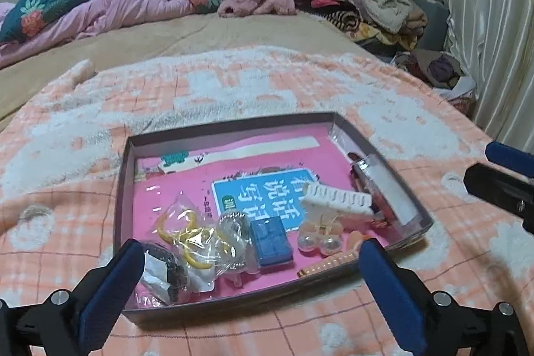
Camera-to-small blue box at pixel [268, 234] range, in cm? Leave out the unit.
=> 23.0
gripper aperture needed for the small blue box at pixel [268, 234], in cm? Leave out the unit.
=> 3.0
